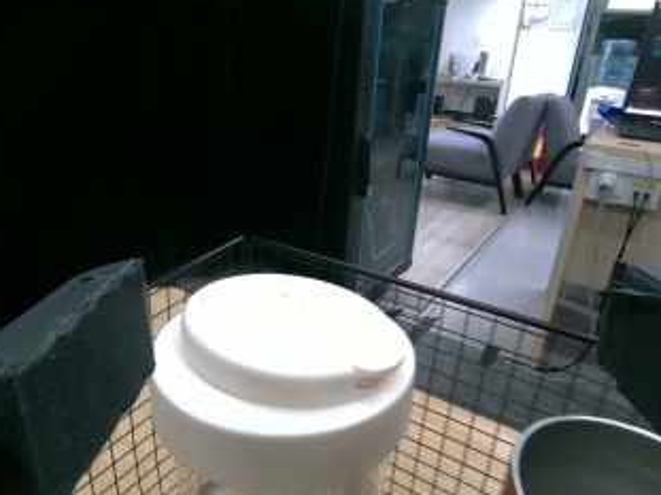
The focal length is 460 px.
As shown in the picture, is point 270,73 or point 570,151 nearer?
point 270,73

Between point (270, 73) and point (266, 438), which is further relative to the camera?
point (270, 73)

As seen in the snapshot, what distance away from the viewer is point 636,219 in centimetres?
122.3

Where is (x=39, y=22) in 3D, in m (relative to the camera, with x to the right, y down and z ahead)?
(-0.622, -0.482, 0.984)

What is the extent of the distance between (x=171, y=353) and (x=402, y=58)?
5.286 feet

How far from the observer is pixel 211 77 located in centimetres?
133.5

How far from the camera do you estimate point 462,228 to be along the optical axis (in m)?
2.701

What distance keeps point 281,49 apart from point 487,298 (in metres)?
1.272

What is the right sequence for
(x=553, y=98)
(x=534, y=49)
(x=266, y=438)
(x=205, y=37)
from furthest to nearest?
1. (x=534, y=49)
2. (x=553, y=98)
3. (x=205, y=37)
4. (x=266, y=438)

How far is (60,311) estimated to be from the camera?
0.223 ft

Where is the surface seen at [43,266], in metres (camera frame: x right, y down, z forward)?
(-0.707, 0.047, 1.140)

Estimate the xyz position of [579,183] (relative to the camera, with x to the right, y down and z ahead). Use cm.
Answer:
(70.3, -18.0, 129.3)

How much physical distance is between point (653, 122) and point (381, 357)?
1.733 meters

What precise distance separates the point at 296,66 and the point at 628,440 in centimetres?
127.5

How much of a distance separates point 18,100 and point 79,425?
1179mm

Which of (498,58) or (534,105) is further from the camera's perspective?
(498,58)

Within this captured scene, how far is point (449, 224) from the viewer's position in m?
2.770

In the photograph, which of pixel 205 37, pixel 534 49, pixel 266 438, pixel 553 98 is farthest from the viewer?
pixel 534 49

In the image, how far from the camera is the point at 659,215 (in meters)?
1.204

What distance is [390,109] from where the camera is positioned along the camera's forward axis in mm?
1589

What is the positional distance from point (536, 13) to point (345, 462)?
4815 mm

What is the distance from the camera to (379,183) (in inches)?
65.27

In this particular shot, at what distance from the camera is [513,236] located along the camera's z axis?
8.579 ft
